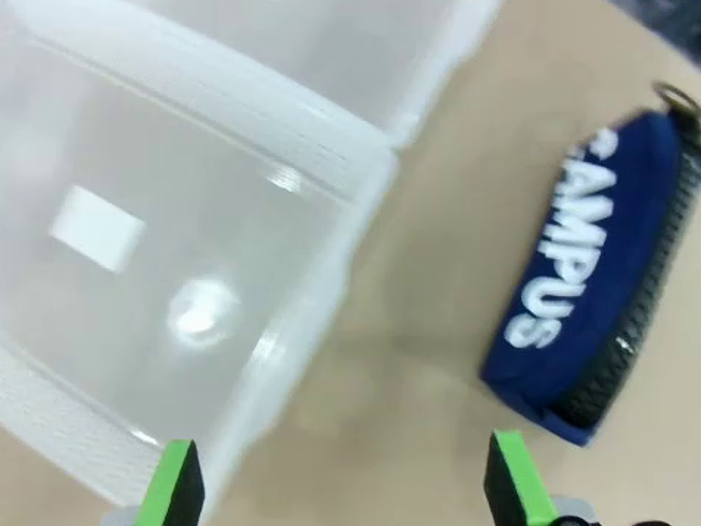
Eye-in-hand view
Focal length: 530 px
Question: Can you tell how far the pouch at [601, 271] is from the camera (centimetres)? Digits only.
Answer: 26.4

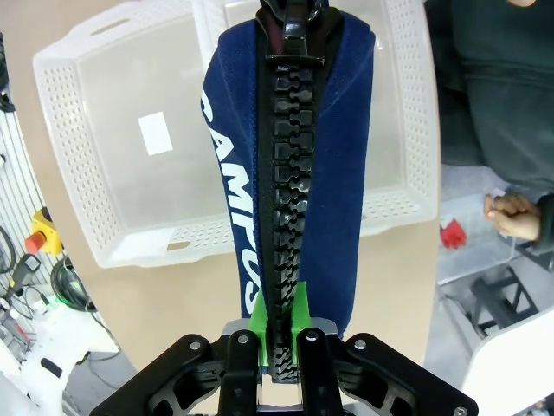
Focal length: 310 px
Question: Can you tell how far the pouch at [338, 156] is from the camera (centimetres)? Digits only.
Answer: 12.1

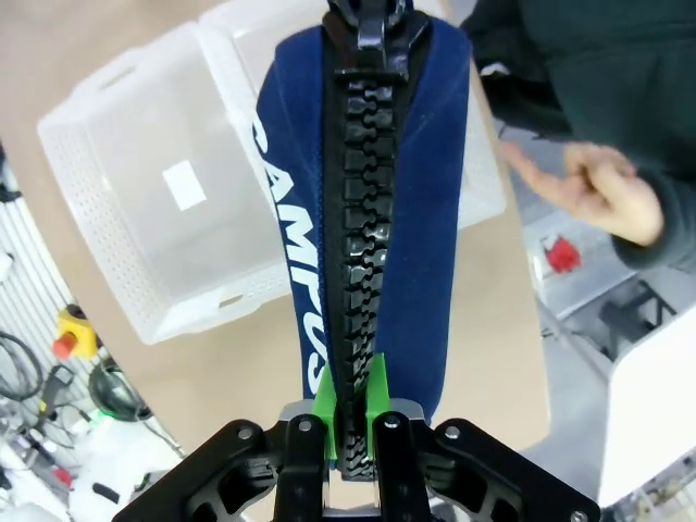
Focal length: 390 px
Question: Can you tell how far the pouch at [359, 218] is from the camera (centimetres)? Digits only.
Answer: 9.8

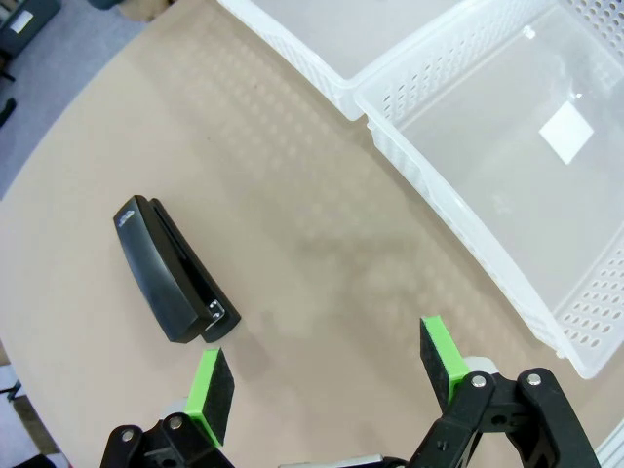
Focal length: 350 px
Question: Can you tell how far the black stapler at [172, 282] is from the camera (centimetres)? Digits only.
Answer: 20.7

